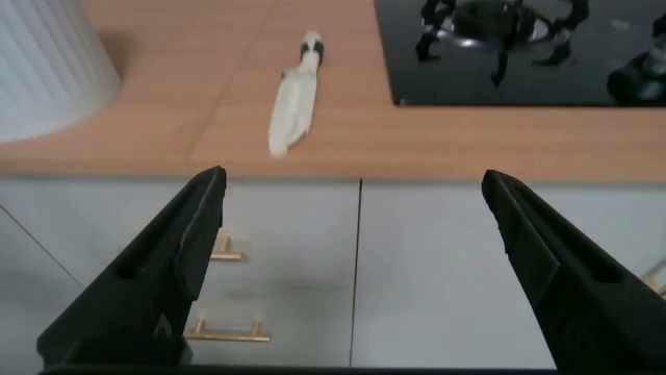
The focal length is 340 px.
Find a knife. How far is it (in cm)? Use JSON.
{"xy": [295, 94], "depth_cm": 34.0}
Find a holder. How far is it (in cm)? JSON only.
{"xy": [47, 57], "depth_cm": 31.7}
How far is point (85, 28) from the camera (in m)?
0.35
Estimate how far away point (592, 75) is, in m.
0.40
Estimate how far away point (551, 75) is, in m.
0.40
